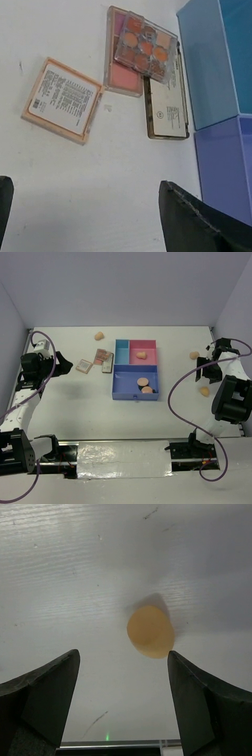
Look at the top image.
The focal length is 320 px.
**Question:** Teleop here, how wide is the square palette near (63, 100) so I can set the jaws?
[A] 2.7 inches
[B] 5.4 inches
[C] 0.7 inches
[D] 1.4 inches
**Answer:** [A] 2.7 inches

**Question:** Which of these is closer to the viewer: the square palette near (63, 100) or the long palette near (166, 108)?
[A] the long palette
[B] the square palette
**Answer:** [B] the square palette

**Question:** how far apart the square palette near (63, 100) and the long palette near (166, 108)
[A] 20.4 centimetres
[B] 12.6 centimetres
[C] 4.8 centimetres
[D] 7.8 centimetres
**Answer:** [B] 12.6 centimetres

